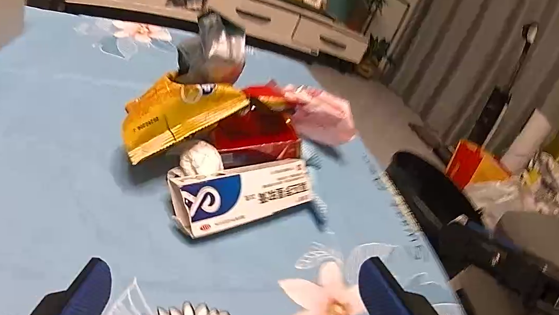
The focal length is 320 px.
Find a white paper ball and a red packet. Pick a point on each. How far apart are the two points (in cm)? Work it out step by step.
White paper ball: pixel (200, 160), depth ~ 27.4 cm
Red packet: pixel (259, 137), depth ~ 31.4 cm
Offset in the image plane ~ 5.9 cm
Depth offset = 31.4 - 27.4 = 4.0 cm
Distance = sqrt(offset in the image plane**2 + depth offset**2) = sqrt(5.9**2 + 4.0**2) = 7.1 cm
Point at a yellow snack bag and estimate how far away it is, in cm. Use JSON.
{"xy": [183, 116], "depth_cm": 25.7}
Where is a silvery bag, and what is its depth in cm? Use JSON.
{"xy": [212, 51], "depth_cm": 25.7}
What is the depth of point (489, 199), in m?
0.864
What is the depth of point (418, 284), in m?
0.282
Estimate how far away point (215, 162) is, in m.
0.281
